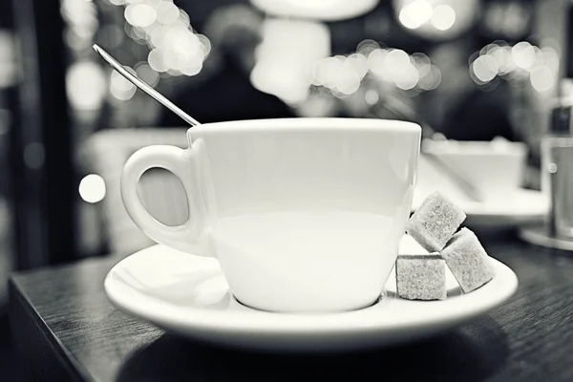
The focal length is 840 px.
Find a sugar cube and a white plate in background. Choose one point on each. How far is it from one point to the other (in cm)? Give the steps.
Sugar cube: pixel (468, 260), depth ~ 32.4 cm
White plate in background: pixel (486, 208), depth ~ 51.7 cm
Gap across the image ~ 5.6 cm
Depth gap = 51.7 - 32.4 = 19.3 cm
Total distance = sqrt(gap across the image**2 + depth gap**2) = sqrt(5.6**2 + 19.3**2) = 20.1 cm
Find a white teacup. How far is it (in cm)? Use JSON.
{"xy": [290, 207], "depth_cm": 29.9}
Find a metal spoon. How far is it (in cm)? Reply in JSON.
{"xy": [145, 87], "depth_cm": 34.6}
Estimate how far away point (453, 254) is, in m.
0.33
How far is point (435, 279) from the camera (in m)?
0.32
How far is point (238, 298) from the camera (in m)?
0.32
